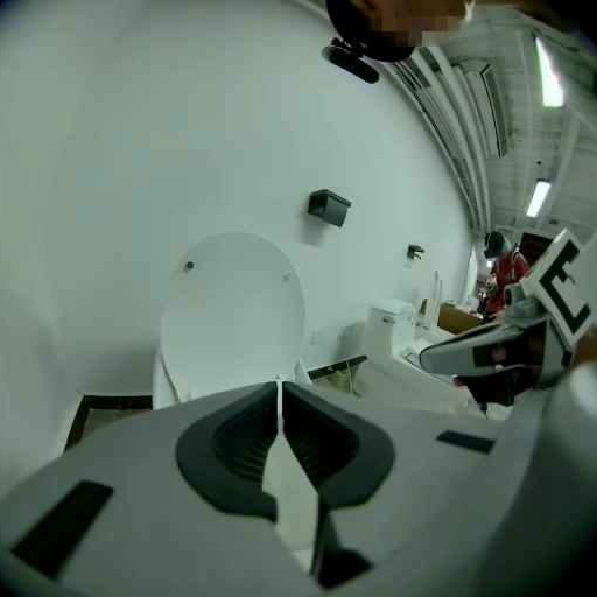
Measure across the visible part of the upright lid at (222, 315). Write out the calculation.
True span ≈ 35.9 cm
Endpoints: (161, 326), (304, 301)
Span in pixels = √((304 - 161)² + (326 - 301)²) = 145 px
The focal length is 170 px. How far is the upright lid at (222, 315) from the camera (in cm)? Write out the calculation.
Distance from the camera = focal length · true span / span in pixels = 170 · 35.9 / 145 = 42.1 cm
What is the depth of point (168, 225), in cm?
52.9
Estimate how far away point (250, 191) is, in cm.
62.3
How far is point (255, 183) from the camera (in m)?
0.621
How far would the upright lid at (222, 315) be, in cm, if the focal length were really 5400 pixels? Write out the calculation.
Distance from the camera = focal length · true span / span in pixels = 5400 · 35.9 / 145 = 1337.0 cm
